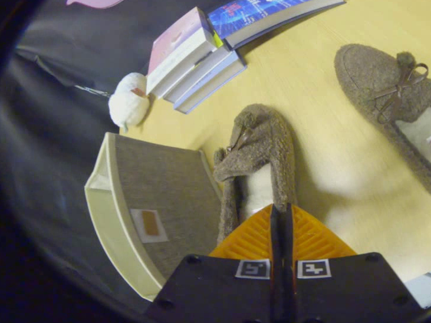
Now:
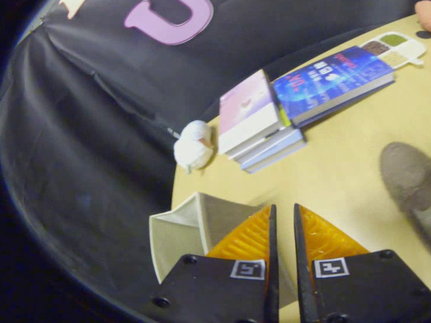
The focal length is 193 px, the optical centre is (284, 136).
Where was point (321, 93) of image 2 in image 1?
[259, 11]
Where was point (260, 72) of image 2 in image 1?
[194, 9]
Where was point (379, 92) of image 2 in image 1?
[328, 11]
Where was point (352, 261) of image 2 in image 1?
on the gripper
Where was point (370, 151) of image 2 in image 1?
[323, 64]
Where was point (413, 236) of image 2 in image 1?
[403, 167]
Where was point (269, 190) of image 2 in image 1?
[207, 127]
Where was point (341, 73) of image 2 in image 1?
out of view
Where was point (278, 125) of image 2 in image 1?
[209, 46]
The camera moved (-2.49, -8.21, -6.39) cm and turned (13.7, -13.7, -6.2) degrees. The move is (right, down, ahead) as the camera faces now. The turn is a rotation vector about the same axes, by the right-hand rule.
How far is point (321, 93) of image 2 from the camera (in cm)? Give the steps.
In image 1: (259, 11)
Lens distortion: too large to triangulate
Depth ≈ 40.3 cm
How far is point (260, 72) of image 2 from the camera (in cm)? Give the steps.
In image 1: (194, 9)
Lens distortion: too large to triangulate
Depth ≈ 53.0 cm
